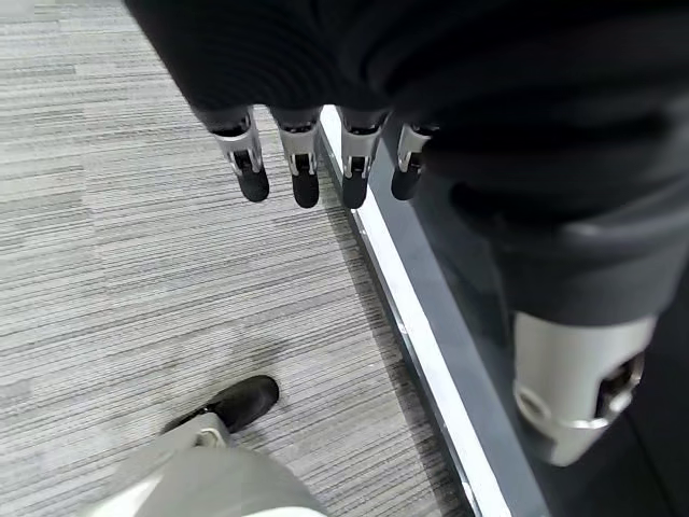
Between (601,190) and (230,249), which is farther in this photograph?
(230,249)

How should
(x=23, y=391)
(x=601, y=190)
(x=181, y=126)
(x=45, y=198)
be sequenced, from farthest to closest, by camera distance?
1. (x=181, y=126)
2. (x=45, y=198)
3. (x=23, y=391)
4. (x=601, y=190)

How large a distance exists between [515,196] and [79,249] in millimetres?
727

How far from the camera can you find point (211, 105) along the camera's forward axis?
0.257 ft

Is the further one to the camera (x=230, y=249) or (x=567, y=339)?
(x=230, y=249)

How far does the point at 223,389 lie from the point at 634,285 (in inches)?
24.01

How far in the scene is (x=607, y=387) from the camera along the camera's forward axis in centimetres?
6.9

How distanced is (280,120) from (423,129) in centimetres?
4.5

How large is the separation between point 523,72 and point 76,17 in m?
1.07

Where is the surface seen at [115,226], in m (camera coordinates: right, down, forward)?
(-0.425, -0.091, 0.608)

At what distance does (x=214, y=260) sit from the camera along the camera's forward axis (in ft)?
2.08

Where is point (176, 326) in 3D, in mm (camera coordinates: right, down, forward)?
(-303, 86, 581)

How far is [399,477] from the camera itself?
0.60 meters

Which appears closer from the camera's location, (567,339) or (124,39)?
(567,339)

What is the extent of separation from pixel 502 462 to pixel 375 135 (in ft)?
1.75

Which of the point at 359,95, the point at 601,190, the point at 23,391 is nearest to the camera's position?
the point at 601,190

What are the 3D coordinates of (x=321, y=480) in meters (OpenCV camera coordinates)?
(-0.051, 0.340, 0.562)

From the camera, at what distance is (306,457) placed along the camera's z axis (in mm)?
567

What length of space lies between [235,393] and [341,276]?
293mm

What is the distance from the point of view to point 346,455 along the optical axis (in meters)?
0.58

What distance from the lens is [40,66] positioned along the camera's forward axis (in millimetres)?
668

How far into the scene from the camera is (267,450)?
556 mm

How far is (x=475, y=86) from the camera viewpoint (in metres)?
0.04
